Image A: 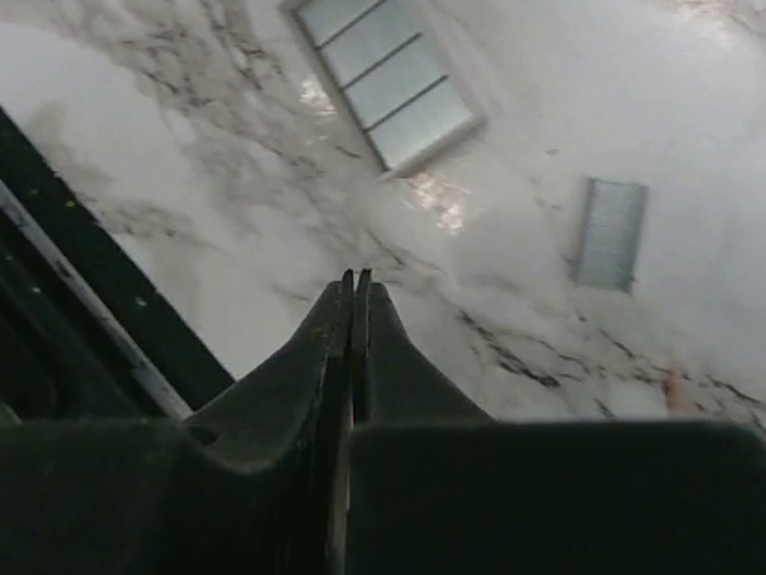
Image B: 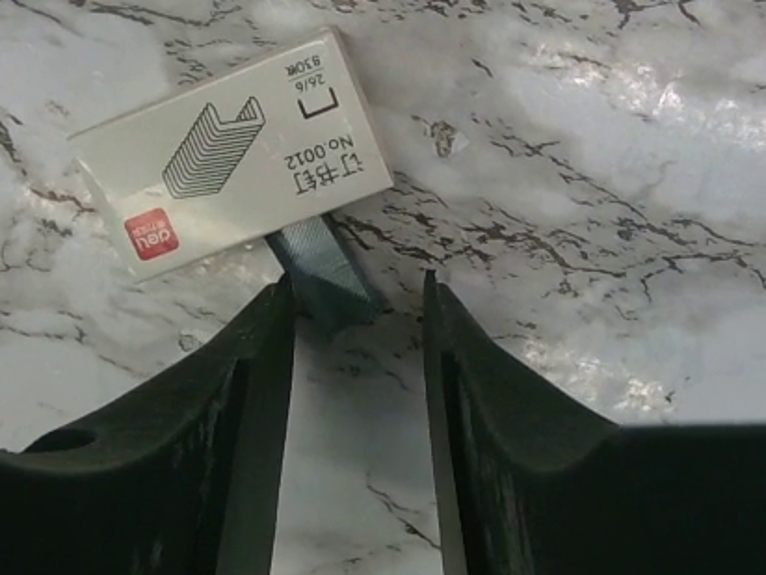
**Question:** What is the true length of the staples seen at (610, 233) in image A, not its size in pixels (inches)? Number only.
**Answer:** 1.0

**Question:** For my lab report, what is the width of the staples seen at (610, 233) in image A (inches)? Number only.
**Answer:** 0.6

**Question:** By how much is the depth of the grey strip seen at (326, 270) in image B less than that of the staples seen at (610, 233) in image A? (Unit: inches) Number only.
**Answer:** 1.0

